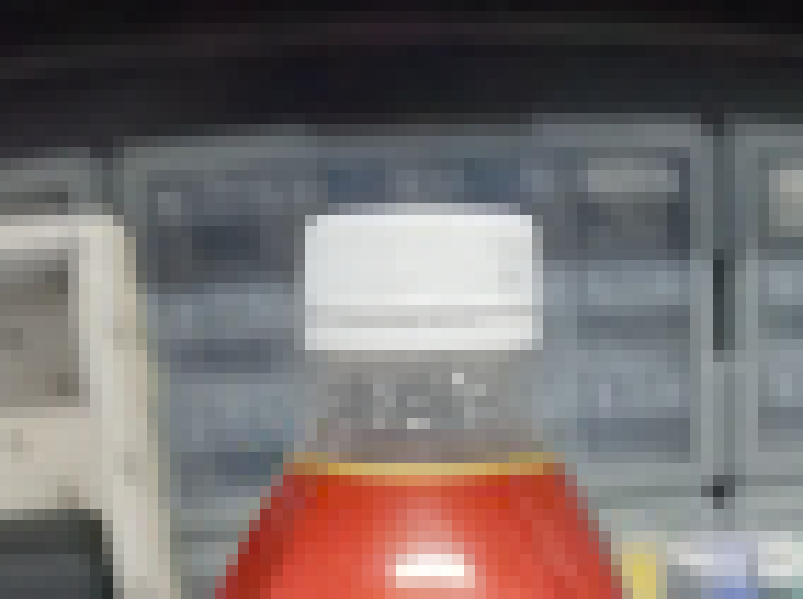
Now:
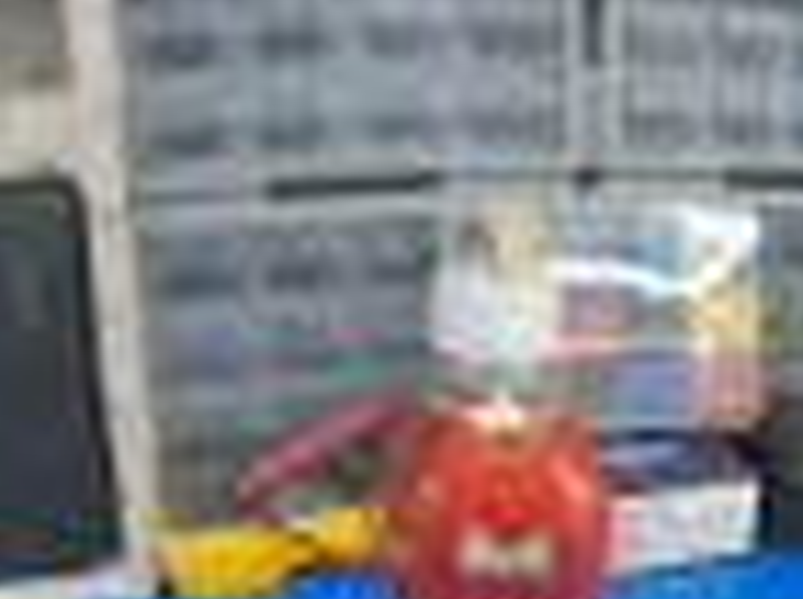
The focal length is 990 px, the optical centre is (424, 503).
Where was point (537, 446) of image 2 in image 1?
moved
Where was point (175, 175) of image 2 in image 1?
[231, 504]
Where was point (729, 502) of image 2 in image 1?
out of view
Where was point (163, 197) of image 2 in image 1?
[218, 533]
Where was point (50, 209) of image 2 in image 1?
[71, 572]
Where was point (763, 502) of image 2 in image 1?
out of view
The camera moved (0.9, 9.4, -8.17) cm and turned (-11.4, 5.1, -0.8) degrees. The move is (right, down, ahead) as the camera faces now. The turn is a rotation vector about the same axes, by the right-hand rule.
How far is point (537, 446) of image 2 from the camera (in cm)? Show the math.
Match in image 1: it moved, so can't triangulate
Depth by eye ≈ 23.8 cm
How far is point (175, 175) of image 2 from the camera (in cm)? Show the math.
Match in image 1: (231, 504)
Lens distortion: too large to triangulate
Depth by eye ≈ 53.2 cm
